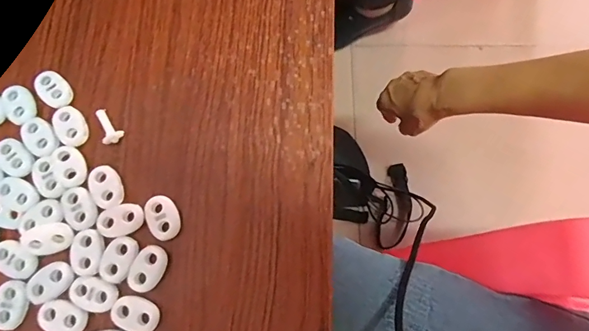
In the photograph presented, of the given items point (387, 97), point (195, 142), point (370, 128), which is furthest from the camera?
point (370, 128)

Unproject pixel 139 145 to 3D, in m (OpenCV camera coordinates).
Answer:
(-0.083, -0.011, 0.217)

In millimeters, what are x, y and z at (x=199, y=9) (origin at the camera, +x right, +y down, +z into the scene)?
(-56, -91, 240)

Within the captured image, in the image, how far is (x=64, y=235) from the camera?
0.20m

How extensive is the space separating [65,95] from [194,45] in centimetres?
7.5

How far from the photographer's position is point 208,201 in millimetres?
212

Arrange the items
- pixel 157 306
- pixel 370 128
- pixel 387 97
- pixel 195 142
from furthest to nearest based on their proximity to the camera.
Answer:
pixel 370 128, pixel 387 97, pixel 195 142, pixel 157 306

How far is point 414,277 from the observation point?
32.8 centimetres

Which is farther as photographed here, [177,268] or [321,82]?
[321,82]

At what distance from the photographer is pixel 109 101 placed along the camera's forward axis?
0.731 feet

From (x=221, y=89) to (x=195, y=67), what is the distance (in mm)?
21

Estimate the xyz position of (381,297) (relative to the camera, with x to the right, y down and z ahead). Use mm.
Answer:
(65, 99, 307)

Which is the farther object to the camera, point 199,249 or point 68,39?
point 68,39

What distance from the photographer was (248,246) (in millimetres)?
206

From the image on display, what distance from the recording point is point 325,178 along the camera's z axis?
0.22 metres

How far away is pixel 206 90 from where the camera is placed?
0.742 ft

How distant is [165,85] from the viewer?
22.7 centimetres

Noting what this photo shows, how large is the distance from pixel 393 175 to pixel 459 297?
434 mm

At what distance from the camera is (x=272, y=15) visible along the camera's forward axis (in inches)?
9.39

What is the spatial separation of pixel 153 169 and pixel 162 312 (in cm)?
7.1

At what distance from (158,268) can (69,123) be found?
9.2 centimetres

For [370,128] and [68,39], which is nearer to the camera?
[68,39]

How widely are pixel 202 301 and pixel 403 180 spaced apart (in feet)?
1.94
